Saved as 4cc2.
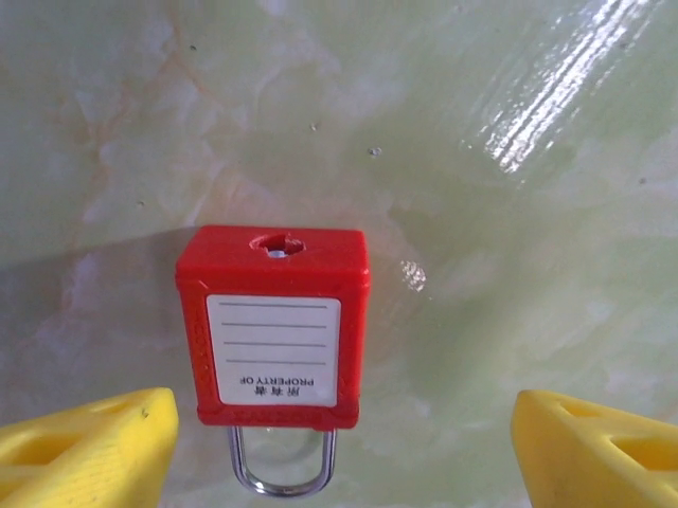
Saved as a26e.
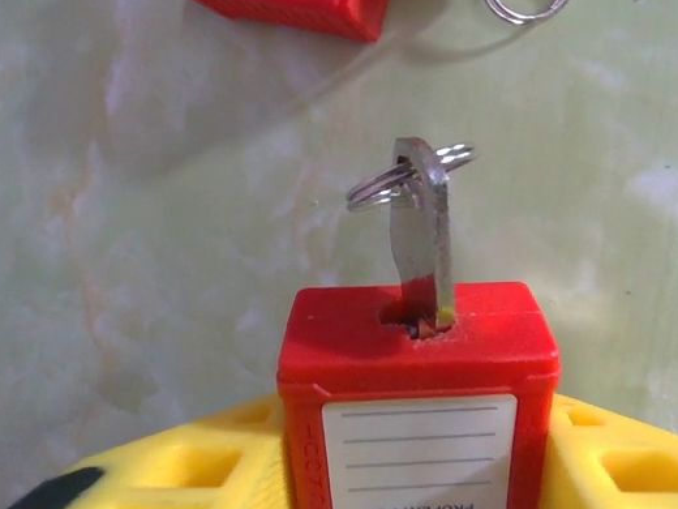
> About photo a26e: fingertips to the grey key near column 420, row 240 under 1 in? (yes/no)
No.
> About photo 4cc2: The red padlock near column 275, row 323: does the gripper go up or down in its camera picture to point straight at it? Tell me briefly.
The gripper should go up.
